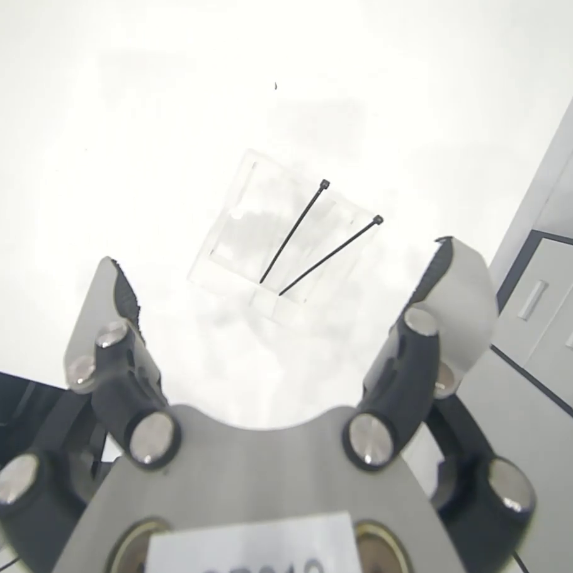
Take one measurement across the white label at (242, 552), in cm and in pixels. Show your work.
Real size ≈ 3.2 cm
Edges: (148, 552), (356, 552)
Size in the image = 356 - 148 = 208 px
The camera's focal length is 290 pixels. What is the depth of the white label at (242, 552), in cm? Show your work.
Depth = focal length · real size / size in the image = 290 · 3.2 / 208 = 4.5 cm
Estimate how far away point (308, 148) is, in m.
0.20
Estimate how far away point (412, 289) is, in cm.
22.5
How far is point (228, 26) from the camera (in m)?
0.18
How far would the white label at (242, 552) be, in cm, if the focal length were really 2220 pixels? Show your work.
Depth = focal length · real size / size in the image = 2220 · 3.2 / 208 = 34.2 cm
